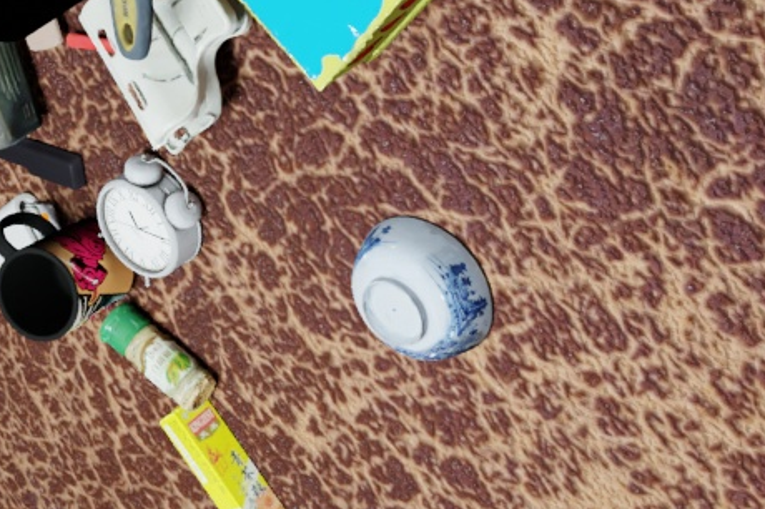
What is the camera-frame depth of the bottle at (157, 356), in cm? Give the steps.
Edges: (106, 313), (208, 399)
Physical span across the line of sight ≈ 11.8 cm
Span in pixels = √((208 - 106)² + (399 - 313)²) = 133 px
Focal length ≈ 1530 px
Depth = focal length × physical span / span in pixels = 1530 × 11.8 / 133 = 135.7 cm
